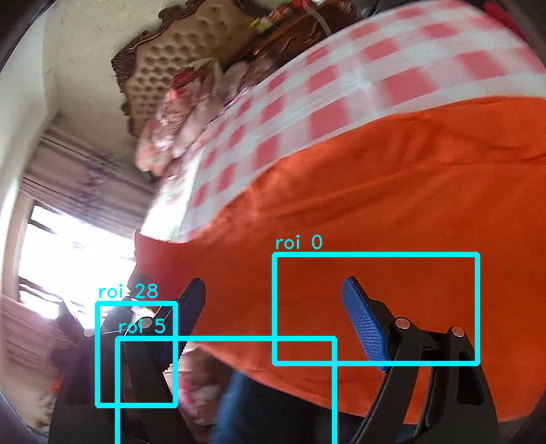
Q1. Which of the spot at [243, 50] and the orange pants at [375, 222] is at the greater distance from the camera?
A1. the spot at [243, 50]

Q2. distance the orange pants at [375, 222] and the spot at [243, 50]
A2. 157.1 centimetres

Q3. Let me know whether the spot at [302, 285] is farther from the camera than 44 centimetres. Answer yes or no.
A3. no

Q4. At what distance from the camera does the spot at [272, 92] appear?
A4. 38.7 centimetres

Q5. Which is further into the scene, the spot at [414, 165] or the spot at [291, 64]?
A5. the spot at [291, 64]

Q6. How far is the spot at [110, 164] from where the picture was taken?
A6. 205.7 centimetres

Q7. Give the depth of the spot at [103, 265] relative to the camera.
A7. 205.9 centimetres

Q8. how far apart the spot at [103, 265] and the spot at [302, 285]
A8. 298.4 centimetres

